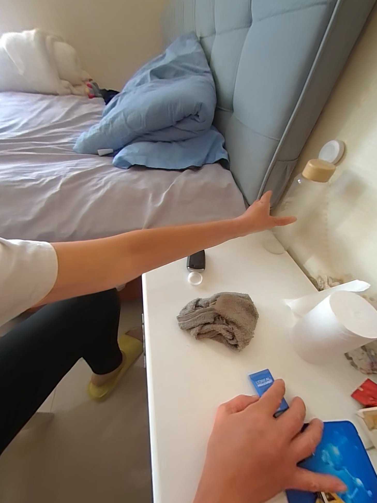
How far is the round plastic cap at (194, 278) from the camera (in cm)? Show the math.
Edge pixels: (187, 278), (202, 278)
Physical size ~ 3.4 cm
Apparent size = 202 - 187 = 15 px
Focal length ~ 180 px
Depth = focal length * physical size / apparent size = 180 * 3.4 / 15 = 40.8 cm
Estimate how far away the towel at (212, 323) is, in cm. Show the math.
Edge pixels: (177, 317), (258, 317)
Physical size ~ 14.9 cm
Apparent size = 258 - 177 = 81 px
Depth = focal length * physical size / apparent size = 180 * 14.9 / 81 = 33.1 cm
